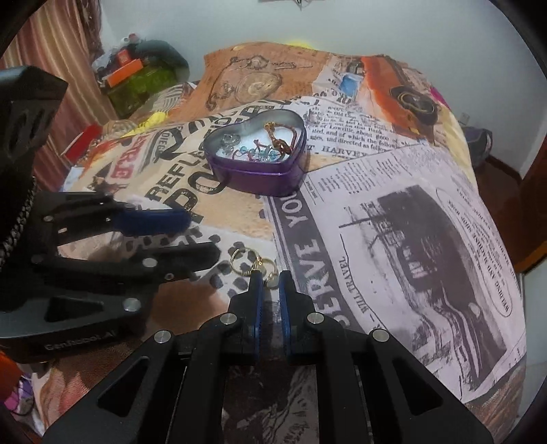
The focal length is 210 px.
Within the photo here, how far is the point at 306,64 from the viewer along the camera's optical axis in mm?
449

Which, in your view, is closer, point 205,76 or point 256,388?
point 256,388

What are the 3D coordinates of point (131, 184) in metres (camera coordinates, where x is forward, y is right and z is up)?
(0.229, -0.173, 0.053)

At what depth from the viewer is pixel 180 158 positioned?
0.708ft

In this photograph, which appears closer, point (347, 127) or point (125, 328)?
point (125, 328)

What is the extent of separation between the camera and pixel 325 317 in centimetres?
7.6

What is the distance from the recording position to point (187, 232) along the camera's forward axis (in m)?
0.16

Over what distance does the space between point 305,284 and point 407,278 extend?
0.221 ft

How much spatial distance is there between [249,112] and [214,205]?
0.495 ft

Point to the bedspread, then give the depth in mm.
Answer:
(392, 212), 143 mm

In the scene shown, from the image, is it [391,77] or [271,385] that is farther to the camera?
[391,77]

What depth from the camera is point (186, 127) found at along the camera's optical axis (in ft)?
0.97

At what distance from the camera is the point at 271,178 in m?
0.16

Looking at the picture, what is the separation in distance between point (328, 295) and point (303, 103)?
32.8 cm

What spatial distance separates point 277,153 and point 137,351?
156mm

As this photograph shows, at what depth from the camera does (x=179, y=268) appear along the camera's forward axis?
100mm

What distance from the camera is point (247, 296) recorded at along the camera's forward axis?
0.09 meters

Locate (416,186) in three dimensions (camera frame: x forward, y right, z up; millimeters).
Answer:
(154, 136, 36)
